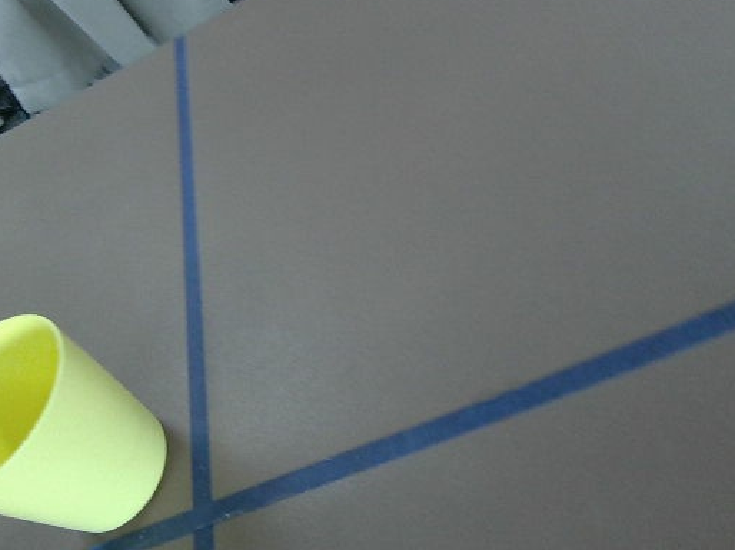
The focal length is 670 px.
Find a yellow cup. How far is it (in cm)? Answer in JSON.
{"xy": [25, 399], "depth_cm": 30.2}
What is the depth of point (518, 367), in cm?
26.7
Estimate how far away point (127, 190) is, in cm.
45.8
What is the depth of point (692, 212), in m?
0.273
